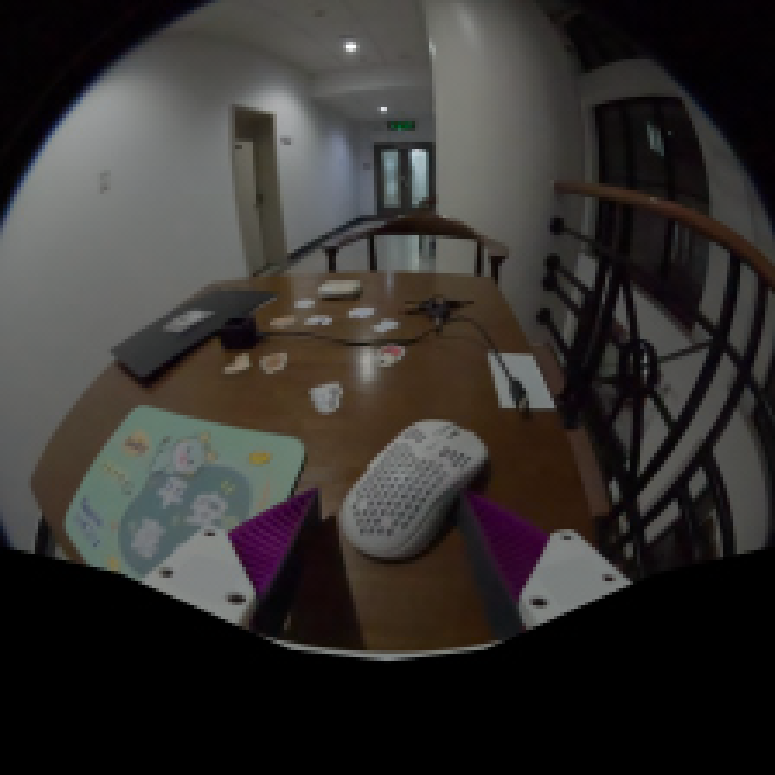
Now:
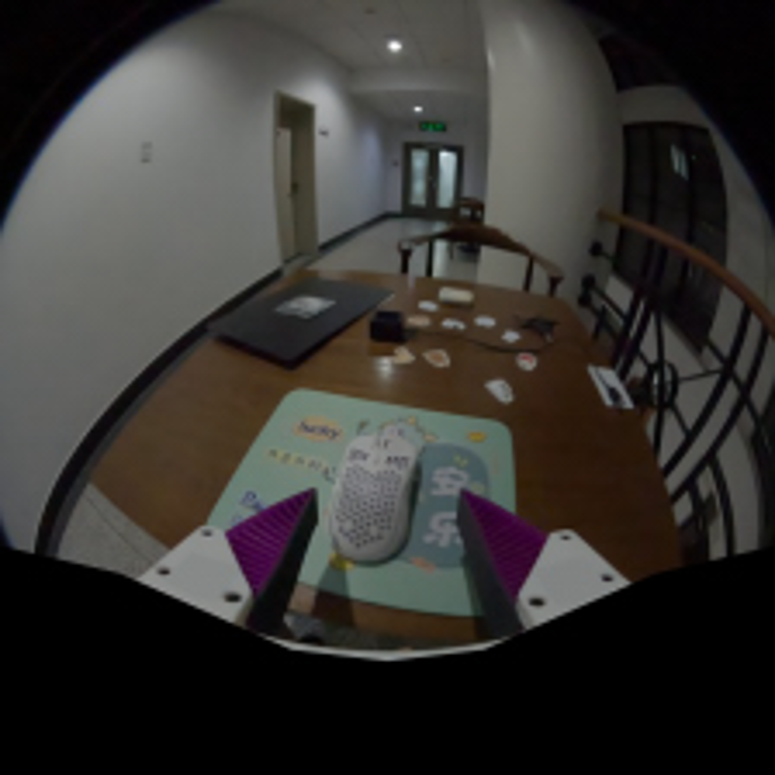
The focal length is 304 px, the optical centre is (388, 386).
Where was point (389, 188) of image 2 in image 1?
[361, 191]
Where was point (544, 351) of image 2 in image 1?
[424, 339]
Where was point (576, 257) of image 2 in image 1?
[535, 237]
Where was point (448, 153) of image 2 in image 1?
[418, 151]
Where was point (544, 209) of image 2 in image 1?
[495, 189]
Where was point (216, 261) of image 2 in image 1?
[179, 279]
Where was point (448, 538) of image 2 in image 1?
hidden
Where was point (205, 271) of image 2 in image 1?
[169, 290]
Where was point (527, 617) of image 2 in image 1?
on the gripper
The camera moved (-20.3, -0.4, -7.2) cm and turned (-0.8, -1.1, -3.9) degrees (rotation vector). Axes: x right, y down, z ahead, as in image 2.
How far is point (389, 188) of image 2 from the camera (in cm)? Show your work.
Match in image 1: (361, 191)
Lens distortion: too large to triangulate
Depth ≈ 587.9 cm
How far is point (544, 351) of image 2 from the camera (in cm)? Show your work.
Match in image 1: (424, 339)
Lens distortion: too large to triangulate
Depth ≈ 46.2 cm
